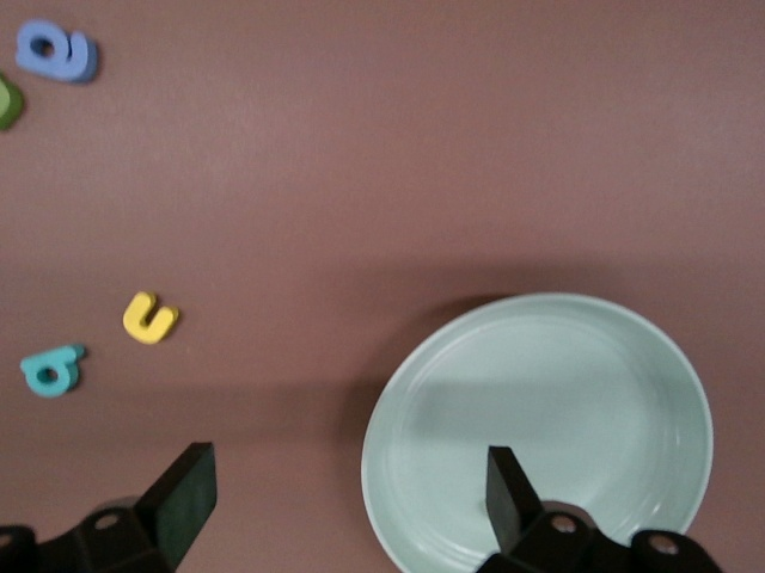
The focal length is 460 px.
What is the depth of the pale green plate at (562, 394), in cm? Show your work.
Real size ≈ 19.1 cm
Opposite edges: (362, 457), (706, 397)
Size in the image = √((706 − 362)² + (457 − 397)²) = 349 px
Depth = focal length × real size / size in the image = 460 × 19.1 / 349 = 25.2 cm
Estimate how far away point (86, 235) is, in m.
0.251
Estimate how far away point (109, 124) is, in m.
0.241
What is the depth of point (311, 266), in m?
0.258
